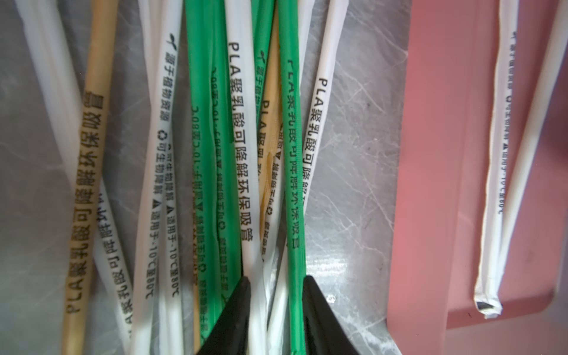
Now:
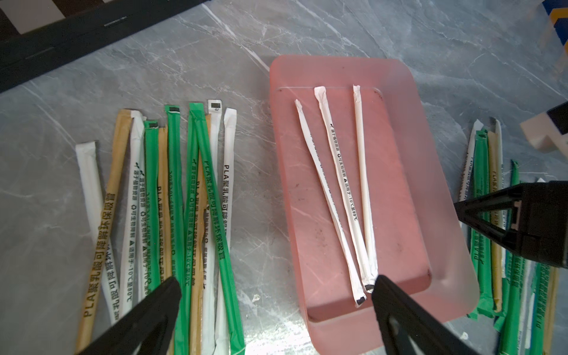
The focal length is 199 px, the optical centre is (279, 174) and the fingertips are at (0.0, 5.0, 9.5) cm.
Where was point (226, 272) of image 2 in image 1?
[298, 265]
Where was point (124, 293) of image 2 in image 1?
[142, 284]
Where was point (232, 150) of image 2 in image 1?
[335, 48]
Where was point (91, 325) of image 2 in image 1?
[83, 324]
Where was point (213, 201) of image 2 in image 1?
[293, 145]
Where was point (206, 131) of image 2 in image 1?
[296, 0]
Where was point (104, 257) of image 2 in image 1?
[93, 217]
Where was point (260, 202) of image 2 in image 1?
[360, 159]
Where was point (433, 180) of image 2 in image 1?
out of view
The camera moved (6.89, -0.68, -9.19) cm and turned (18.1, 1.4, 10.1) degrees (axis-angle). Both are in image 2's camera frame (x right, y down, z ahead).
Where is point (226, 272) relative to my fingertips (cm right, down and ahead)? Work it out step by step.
Match in image 1: (298, 265)
Lens distortion: small
Corrected for the turn = (298, 265) rotated by (-18.1, -1.4, -10.1) degrees = (323, 350)
Parallax in x = 323 − 226 = 97 px
Pixels from centre = 323 − 279 = 44 px
Depth = (focal length × move right − pixels from centre × move ahead) ÷ parallax = (199 × 6.89 − 44 × (-9.19)) ÷ 97 = (1371.11 − (-404.36)) ÷ 97 = 1775.47 ÷ 97 = 18.3 cm
Right of the camera ≈ -4.8 cm
Down from the camera ≈ 8.4 cm
From the fingertips = (right, down, depth) − fingertips = (-4.8, 8.4, 18.3) − (0.0, 5.0, 9.5) = (-4.8, 3.4, 8.8) cm
Between the fingers? no
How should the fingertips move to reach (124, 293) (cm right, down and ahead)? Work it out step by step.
Match in image 1: (142, 284)
Lens distortion: small
Corrected for the turn = (142, 284) rotated by (-18.1, -1.4, -10.1) degrees = (125, 426)
Parallax in y = 426 − 293 = 133 px
Pixels from centre = 426 − 174 = 252 px
Depth = (focal length × move down − pixels from centre × move ahead) ÷ parallax = (199 × (-0.68) − 252 × (-9.19)) ÷ 133 = (-135.32 − (-2315.88)) ÷ 133 = 2180.56 ÷ 133 = 16.4 cm
Right of the camera ≈ -12.7 cm
Down from the camera ≈ 9.2 cm
From the fingertips = (right, down, depth) − fingertips = (-12.7, 9.2, 16.4) − (0.0, 5.0, 9.5) = (-12.7, 4.2, 6.9) cm
Between the fingers? no
